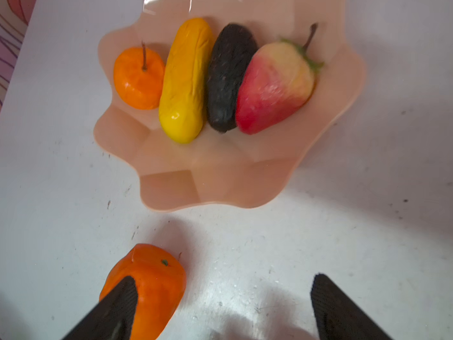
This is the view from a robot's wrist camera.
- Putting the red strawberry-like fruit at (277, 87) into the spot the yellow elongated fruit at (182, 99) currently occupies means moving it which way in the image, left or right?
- left
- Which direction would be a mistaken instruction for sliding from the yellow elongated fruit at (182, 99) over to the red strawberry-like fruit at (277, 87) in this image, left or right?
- left
